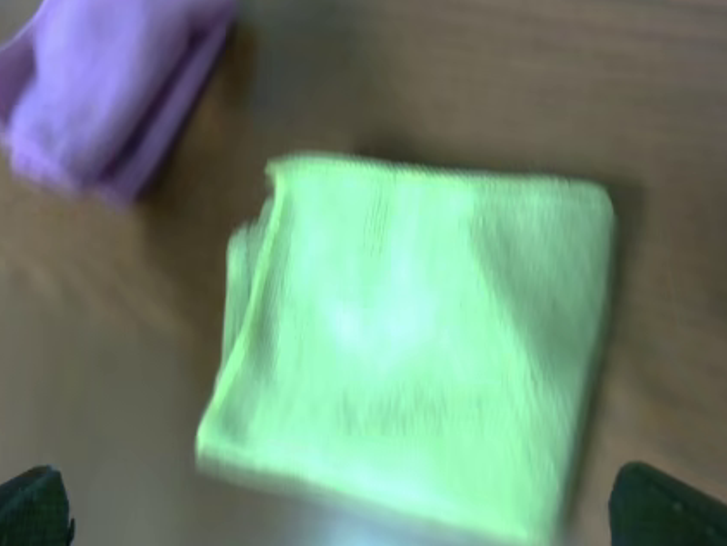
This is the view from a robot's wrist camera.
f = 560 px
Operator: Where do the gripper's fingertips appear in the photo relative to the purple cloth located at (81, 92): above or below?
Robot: In the photo, the gripper's fingertips are below the purple cloth located at (81, 92).
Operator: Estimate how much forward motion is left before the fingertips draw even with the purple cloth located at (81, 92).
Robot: Close to 269 millimeters.
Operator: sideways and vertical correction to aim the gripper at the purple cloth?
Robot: Just 145 millimeters to the left and 49 millimeters up.
